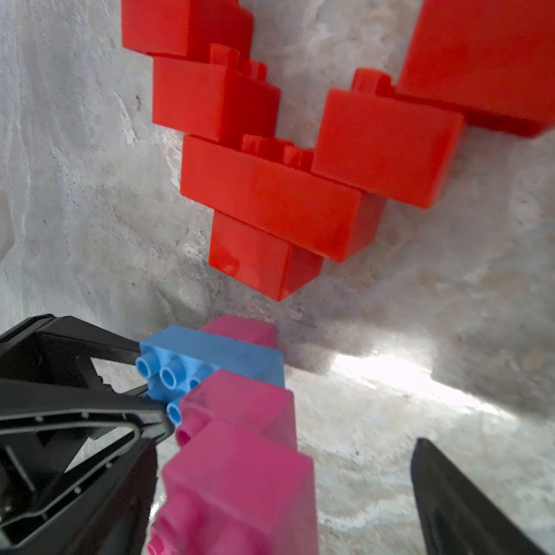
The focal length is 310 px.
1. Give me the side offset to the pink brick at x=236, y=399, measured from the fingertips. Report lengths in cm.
left: 1.8 centimeters
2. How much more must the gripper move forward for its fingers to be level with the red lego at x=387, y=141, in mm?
17 millimeters
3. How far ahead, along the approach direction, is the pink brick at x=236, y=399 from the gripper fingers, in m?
0.010 meters
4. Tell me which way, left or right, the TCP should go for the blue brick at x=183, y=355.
left
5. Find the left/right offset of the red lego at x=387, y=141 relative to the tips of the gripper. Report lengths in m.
right: 0.022 meters
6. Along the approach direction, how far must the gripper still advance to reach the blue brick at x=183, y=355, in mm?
36 millimeters
